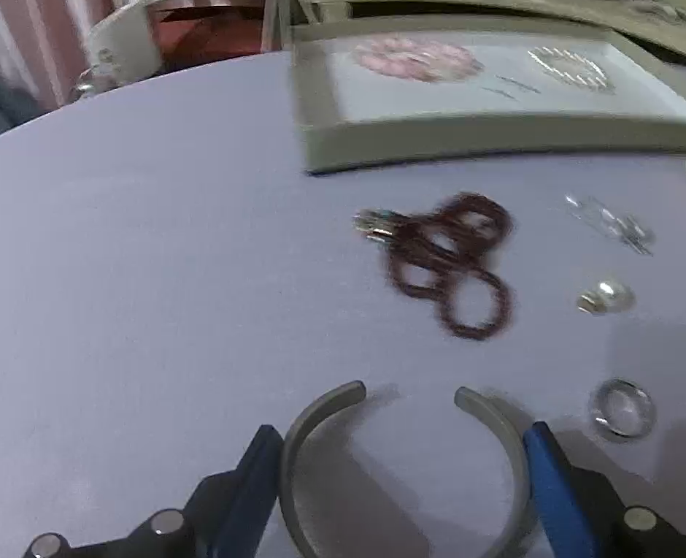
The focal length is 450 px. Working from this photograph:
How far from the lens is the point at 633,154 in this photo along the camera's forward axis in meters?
0.221

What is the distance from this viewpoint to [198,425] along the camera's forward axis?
0.442 ft

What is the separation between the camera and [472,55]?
0.321 meters

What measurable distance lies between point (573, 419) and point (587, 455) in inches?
0.50

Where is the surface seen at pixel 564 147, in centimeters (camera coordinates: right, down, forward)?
(12.1, -7.7, 22.3)

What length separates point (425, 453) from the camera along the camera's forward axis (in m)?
0.121

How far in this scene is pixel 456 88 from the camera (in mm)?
279

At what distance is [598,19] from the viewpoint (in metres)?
0.549

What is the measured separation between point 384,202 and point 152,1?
55.5 centimetres

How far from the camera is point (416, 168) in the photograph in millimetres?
215

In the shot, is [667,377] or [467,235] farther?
[467,235]

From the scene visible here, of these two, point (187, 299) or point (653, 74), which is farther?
point (653, 74)

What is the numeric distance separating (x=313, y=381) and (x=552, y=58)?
34.4 centimetres

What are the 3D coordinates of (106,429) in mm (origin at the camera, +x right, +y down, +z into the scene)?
(-85, 50, 136)

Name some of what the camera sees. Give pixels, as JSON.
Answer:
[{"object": "silver ring", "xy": [623, 410]}, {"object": "grey open cuff bangle", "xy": [406, 494]}, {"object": "dark red bead necklace", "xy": [449, 269]}]

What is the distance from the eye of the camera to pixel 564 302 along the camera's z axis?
153 mm

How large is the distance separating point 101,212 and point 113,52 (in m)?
0.415

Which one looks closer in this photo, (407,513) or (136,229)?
(407,513)
